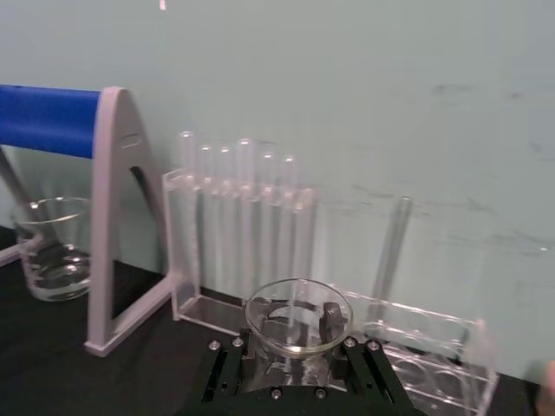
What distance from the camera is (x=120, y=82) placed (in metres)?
0.427

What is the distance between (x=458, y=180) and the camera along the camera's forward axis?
1.029 feet

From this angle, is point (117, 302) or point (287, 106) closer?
point (287, 106)

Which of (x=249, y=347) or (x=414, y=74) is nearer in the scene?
(x=249, y=347)

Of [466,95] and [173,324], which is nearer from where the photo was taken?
[466,95]

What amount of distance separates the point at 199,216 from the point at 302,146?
0.164m

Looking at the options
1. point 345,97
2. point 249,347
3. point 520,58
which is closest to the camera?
point 249,347

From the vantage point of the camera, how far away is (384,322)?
37.6cm

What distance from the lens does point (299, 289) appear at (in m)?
0.164

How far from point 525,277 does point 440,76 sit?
20.5 centimetres

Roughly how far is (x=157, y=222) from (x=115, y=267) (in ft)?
0.516

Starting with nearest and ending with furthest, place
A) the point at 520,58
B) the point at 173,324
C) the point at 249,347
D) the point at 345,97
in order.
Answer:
the point at 249,347
the point at 520,58
the point at 345,97
the point at 173,324

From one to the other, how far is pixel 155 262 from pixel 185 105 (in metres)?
0.243

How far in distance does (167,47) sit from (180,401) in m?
0.371

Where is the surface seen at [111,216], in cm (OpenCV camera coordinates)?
(-16.4, 0.8, 34.1)

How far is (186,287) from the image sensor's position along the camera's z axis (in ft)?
1.392

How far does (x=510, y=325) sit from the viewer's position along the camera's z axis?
34.0 centimetres

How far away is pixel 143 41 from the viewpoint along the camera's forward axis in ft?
1.294

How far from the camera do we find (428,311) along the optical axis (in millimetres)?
359

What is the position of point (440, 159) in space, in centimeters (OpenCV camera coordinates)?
(15.2, -4.5, 31.3)

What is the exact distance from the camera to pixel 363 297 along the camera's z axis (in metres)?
0.383

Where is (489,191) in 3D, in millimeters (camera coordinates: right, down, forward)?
(194, -15, 307)

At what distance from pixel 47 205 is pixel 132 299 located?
176 millimetres
